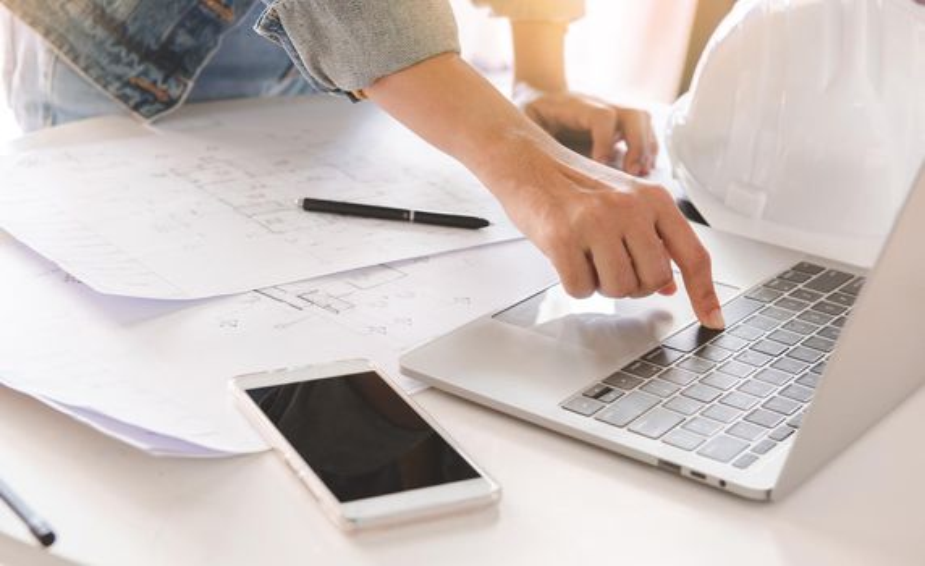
The black pen at 395,214 appears at a camera distance of 1441 millimetres.
The camera's distance to the white smartphone at 361,445 comes out to 1077 millimetres.
The point at 0,474 appears at a camera distance of 1062 millimetres.
In the comparison between the point at 18,414 and the point at 366,270, the closer to the camera is the point at 18,414.
From where the picture was taken, the point at 579,316 is about 1267 millimetres away.
Going straight from the white smartphone at 361,445 to the black pen at 395,214 covers 393 millimetres.
